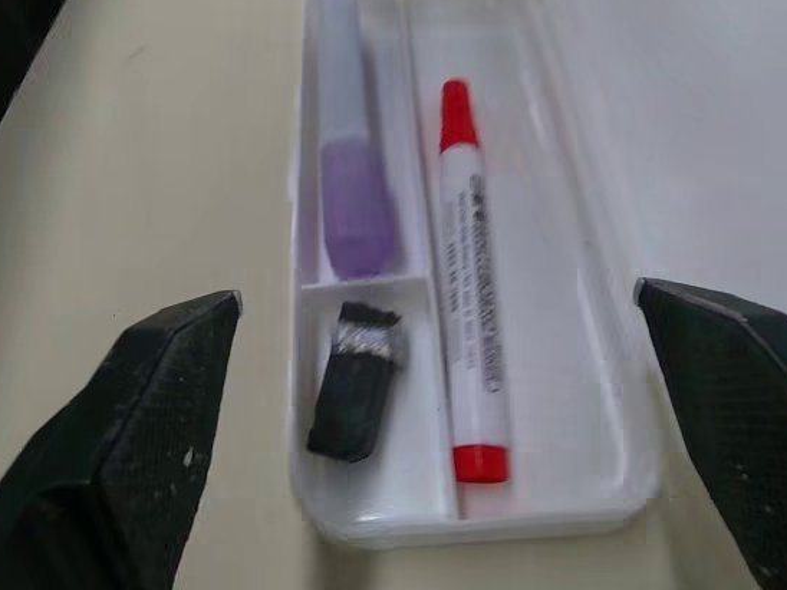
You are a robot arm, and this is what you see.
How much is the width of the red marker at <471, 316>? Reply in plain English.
The real width of the red marker at <471, 316> is roughly 1.4 centimetres.
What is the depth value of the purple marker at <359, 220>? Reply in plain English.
The purple marker at <359, 220> has a depth from the camera of 16.4 centimetres.
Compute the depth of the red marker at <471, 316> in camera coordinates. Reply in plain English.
From the look of it, the red marker at <471, 316> is 15.3 centimetres from the camera.
